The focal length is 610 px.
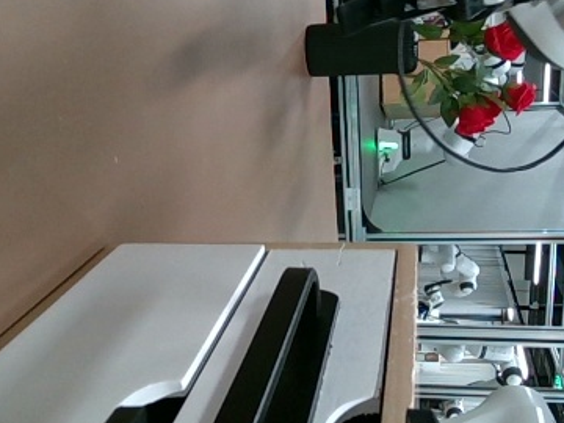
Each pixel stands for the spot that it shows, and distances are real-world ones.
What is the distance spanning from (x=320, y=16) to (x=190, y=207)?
846mm

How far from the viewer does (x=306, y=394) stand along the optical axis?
0.811ft

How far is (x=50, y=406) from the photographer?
0.264 m

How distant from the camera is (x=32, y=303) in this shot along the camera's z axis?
34.6 centimetres

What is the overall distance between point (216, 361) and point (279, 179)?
0.655 meters

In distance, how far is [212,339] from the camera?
302 millimetres

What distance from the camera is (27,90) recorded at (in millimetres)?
340

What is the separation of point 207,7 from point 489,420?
2.136ft

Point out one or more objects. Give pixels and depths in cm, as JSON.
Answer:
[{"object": "handle", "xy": [263, 401], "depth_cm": 21.9}]

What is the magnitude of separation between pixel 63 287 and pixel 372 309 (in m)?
0.187

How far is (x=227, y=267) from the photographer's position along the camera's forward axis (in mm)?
369

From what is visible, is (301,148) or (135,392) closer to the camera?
(135,392)

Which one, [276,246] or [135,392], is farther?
[276,246]

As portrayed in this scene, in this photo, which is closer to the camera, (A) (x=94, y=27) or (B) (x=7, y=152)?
(B) (x=7, y=152)

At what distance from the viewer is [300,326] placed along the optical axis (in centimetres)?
29.3

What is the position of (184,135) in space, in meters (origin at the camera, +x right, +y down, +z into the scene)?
(-0.089, -0.070, 0.560)

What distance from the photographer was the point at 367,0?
47.0 centimetres

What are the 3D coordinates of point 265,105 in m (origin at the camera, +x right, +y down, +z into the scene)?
(-0.022, -0.146, 0.841)
